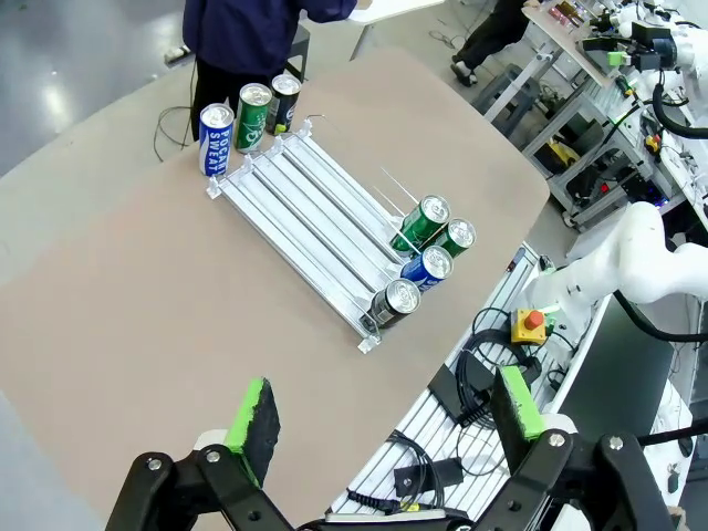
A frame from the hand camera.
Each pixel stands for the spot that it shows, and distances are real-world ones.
So how far is the spot at pixel <209, 129> from the spot at pixel <604, 41>?
Answer: Approx. 0.71 meters.
So how far is the spot at pixel <532, 31> from the spot at pixel <630, 97>?
Answer: Approx. 1.84 meters.
So how far is the spot at pixel <471, 55> from the spot at pixel <293, 49>?
Answer: Approx. 1.38 meters.
Check: the spot at pixel <209, 129> nearer than 0.3 meters to camera? True or false?
Answer: False.
Which is farther out, the spot at pixel <532, 31> or the spot at pixel <293, 49>?
Answer: The spot at pixel <532, 31>.
Estimate depth: the spot at pixel <630, 97>.
Answer: Approx. 1.84 meters.
From where the camera sits, does the spot at pixel <471, 55> lie nearer than the spot at pixel <604, 41>? True or false?
Answer: False.
Along the viewing direction, how far away is the spot at pixel <521, 224>?
Answer: Approx. 0.87 meters.
